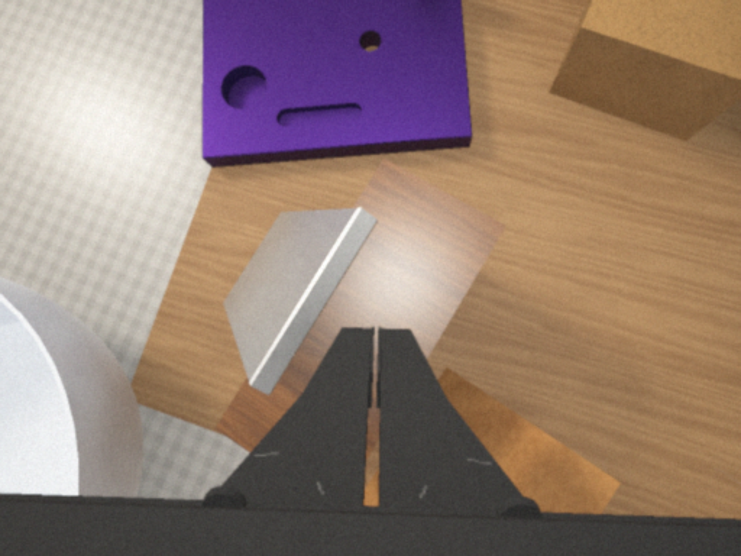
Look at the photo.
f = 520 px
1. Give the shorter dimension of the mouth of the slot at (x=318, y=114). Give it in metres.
0.009
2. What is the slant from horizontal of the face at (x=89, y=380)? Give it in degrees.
86
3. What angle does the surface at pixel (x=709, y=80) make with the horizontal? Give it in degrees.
90
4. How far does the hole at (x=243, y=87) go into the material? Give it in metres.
0.010
